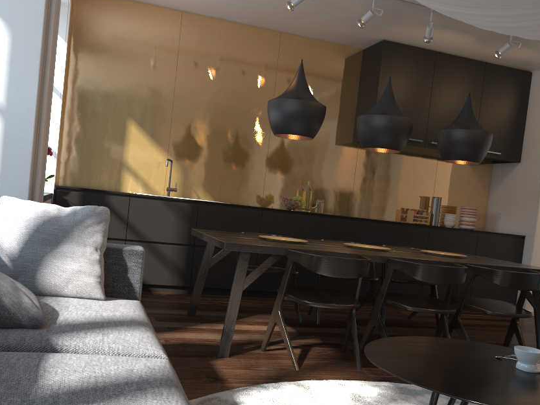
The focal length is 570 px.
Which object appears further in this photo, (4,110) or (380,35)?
(380,35)

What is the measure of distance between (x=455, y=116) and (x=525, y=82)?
3.37 feet

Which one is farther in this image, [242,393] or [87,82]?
[87,82]

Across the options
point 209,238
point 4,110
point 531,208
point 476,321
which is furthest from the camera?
point 531,208

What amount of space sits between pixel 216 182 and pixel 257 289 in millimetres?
1279

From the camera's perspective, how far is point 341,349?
3843mm

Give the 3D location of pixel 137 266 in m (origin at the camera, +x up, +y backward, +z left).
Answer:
(-0.31, -2.72, 0.63)

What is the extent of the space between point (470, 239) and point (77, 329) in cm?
524

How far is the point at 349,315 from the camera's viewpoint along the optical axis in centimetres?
367

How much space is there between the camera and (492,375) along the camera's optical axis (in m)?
1.76

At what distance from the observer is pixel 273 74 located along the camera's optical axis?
6.28 m

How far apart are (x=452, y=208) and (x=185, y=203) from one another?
11.4 feet

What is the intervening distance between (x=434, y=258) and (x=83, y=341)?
8.91 feet

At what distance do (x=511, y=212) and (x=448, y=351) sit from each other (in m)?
5.28

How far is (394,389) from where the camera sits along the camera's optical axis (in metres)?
3.03

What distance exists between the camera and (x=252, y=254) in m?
5.54

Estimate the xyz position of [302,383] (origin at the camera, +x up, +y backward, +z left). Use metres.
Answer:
(-0.95, -2.96, -0.17)

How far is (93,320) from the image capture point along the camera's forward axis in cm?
207

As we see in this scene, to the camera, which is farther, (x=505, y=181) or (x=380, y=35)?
(x=505, y=181)

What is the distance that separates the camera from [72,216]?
8.38 feet

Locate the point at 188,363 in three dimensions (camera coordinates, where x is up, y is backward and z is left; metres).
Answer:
(-0.89, -3.13, 0.45)

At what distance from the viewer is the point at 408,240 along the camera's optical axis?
607 cm

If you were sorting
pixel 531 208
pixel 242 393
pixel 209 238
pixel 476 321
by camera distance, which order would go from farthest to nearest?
pixel 531 208, pixel 476 321, pixel 209 238, pixel 242 393
